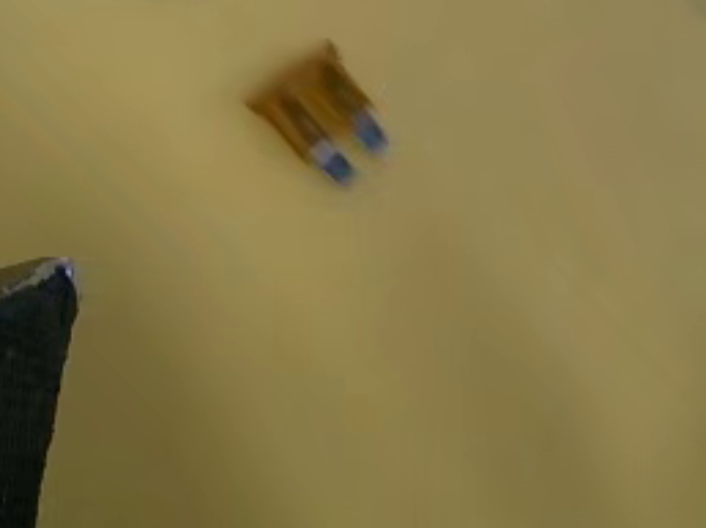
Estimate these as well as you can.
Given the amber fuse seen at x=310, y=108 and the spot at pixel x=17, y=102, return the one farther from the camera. The amber fuse seen at x=310, y=108.
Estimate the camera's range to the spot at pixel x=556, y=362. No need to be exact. 17 cm.
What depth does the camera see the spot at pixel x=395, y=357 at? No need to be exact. 16 cm.
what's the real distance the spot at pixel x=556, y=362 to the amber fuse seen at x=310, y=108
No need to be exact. 6 cm.
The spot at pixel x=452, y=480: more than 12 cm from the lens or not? Yes.
